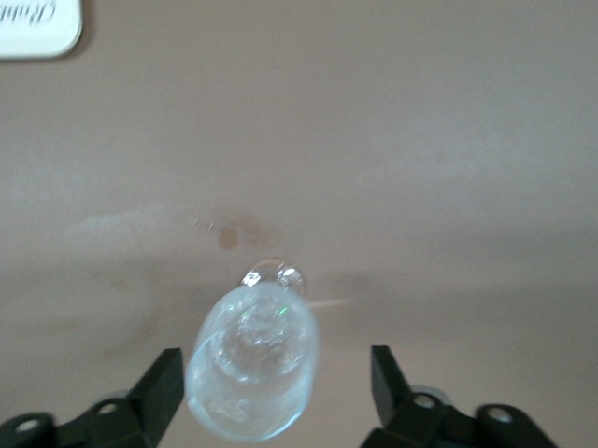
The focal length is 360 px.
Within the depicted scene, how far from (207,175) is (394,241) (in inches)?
8.06

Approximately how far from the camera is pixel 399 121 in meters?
0.37

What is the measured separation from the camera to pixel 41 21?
359 millimetres

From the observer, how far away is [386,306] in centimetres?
37.9

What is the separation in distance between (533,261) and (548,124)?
14.3 cm

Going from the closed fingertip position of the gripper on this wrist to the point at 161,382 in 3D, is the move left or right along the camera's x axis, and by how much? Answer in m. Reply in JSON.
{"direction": "left", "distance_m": 0.039}

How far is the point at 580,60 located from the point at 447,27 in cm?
14.1

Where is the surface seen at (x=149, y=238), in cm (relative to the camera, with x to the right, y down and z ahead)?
(-15.8, 1.4, 37.6)

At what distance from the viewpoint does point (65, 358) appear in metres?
0.38

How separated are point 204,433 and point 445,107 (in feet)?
1.41

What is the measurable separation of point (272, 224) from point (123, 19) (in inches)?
10.15

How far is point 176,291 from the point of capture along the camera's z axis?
37.9 cm

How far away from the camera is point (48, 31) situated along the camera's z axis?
36.0 cm

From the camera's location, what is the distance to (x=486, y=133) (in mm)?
370

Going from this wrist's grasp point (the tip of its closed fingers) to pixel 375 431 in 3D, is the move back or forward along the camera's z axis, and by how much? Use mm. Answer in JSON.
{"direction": "back", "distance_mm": 76}

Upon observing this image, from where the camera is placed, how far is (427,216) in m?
0.37

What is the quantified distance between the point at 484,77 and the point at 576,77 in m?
0.10

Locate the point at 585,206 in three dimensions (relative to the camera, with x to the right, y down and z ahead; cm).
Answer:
(29.7, -2.0, 37.4)

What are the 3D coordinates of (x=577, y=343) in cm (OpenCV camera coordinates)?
(29.5, 12.5, 38.1)

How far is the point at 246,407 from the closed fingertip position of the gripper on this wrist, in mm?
54

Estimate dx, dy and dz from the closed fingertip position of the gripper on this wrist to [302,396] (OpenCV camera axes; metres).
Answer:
(0.011, 0.038, 0.041)

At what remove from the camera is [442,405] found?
0.347 ft
